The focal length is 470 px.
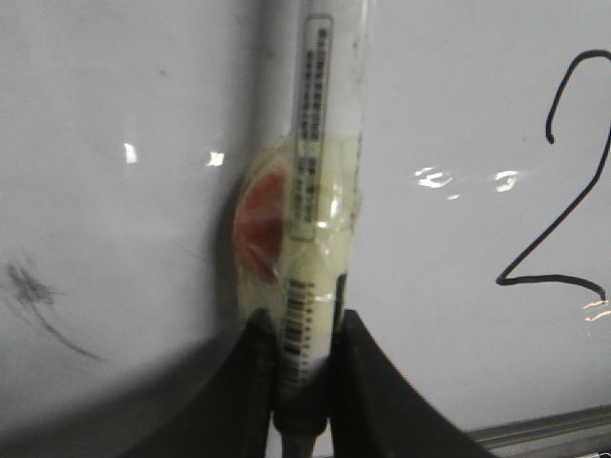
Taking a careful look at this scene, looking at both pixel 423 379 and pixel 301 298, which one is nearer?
pixel 301 298

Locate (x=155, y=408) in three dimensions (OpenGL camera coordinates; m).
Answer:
(-0.040, -0.052, -0.125)

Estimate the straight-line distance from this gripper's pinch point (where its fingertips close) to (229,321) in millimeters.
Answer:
23

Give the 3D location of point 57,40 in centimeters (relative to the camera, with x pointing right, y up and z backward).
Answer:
(-5.1, 3.5, -9.7)

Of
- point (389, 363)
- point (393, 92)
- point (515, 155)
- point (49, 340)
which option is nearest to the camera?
point (389, 363)

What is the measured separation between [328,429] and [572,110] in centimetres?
13.3

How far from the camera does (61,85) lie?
99mm

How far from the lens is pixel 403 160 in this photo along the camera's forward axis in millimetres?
138

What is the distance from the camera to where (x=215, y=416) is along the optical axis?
0.227 feet

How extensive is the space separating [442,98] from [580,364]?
13.3 cm

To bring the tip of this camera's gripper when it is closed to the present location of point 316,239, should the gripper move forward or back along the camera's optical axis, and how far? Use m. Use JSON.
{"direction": "back", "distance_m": 0.021}

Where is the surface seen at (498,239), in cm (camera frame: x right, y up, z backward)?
(6.5, -1.0, -16.1)

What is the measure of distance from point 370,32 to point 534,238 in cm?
9.5

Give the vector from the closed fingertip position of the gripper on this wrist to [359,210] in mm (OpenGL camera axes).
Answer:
(16, 33, -19)

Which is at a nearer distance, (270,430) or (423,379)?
(270,430)

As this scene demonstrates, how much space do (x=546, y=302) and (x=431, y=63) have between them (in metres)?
0.10

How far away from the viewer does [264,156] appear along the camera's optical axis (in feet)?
0.38

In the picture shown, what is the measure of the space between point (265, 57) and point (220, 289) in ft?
0.20

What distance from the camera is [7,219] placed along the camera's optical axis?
0.10 meters

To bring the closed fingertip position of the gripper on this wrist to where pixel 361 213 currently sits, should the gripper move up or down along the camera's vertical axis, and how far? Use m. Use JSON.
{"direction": "up", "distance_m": 0.032}

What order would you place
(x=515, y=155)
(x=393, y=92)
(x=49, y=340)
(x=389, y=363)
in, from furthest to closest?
(x=515, y=155) > (x=393, y=92) > (x=49, y=340) > (x=389, y=363)

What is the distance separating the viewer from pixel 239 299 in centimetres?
11.1

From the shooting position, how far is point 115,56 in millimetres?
102

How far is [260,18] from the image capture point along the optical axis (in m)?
0.11

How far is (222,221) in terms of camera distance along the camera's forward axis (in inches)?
4.72

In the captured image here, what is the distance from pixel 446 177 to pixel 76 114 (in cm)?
10.3

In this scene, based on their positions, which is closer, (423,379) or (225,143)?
(225,143)
